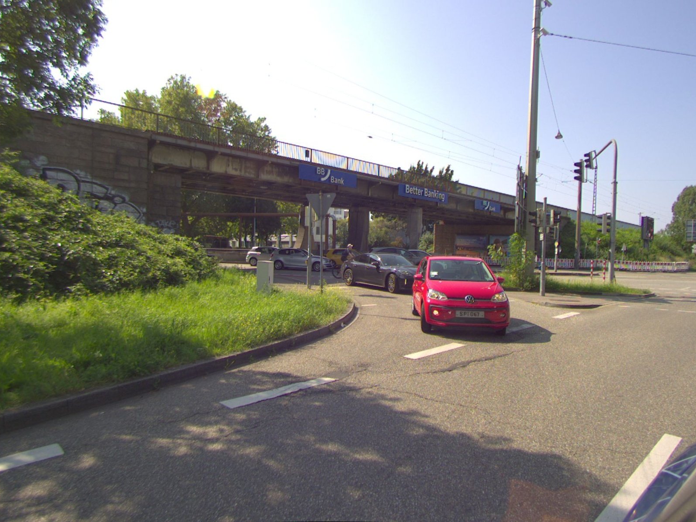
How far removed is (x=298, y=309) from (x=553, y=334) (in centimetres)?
480

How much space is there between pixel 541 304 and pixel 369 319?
611 cm

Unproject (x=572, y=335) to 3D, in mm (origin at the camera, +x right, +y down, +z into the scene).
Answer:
(4115, 1320, 8146)

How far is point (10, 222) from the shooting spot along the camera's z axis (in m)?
9.53

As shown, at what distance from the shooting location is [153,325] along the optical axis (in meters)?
5.84

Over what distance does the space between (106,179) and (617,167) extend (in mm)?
21744

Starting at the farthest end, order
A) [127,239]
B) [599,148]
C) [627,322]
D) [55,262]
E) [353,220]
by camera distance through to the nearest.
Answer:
[353,220], [599,148], [127,239], [627,322], [55,262]

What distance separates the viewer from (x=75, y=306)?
723 cm

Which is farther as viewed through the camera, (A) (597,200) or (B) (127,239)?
(A) (597,200)

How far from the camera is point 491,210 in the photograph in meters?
45.1

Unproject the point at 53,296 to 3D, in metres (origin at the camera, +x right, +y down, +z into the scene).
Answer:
(-5.81, 0.69, 8.29)

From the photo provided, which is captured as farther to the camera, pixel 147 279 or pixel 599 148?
pixel 599 148

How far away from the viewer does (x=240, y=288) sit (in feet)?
35.5

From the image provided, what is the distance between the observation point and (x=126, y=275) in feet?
30.9

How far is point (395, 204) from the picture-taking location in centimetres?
3977

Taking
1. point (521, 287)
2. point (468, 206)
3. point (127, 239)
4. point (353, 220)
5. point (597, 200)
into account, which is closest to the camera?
point (127, 239)

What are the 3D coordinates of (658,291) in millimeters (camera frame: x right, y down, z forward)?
(12394, 1178, 17860)

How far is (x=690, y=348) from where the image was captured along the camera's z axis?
23.6 feet

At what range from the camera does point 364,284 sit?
18.6 metres

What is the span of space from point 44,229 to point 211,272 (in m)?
5.09

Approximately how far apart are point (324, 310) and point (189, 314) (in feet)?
10.3

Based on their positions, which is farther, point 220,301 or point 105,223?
point 105,223

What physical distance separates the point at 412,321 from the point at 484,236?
44329 millimetres
